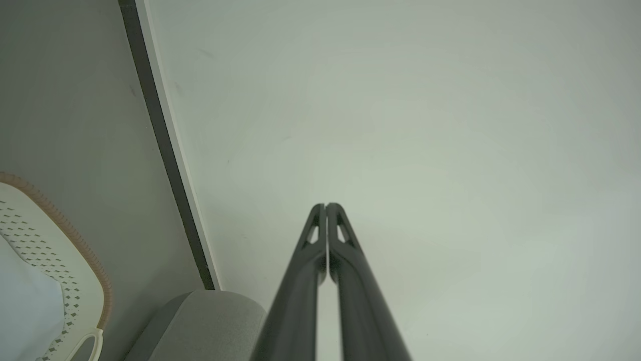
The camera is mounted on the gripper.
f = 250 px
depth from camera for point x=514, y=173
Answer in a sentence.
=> The depth is 27.1 inches.
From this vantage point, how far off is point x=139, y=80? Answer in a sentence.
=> That's 23.9 inches.
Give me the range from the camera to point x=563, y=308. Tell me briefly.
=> Around 37.6 inches.
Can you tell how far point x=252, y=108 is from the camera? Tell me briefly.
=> Roughly 25.1 inches.
